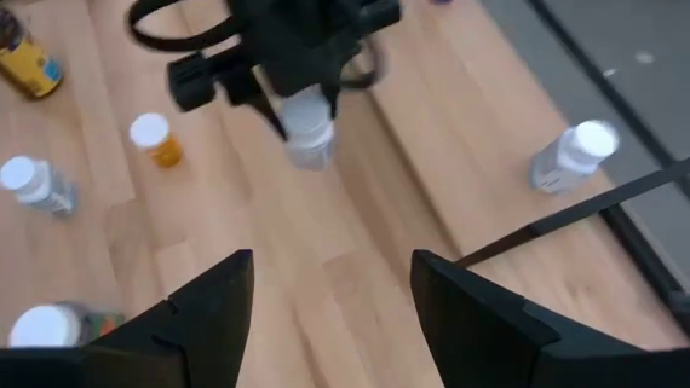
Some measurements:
Considering only the image's vertical axis, the way the white cap at (49, 326) lies from the small white-capped bottle at (567, 162) is down.
Horizontal move in the image needed to bring the white cap at (49, 326) to the white-capped white bottle at (306, 120): right.
Horizontal centring requires the small white-capped bottle at (567, 162) to move toward the left.
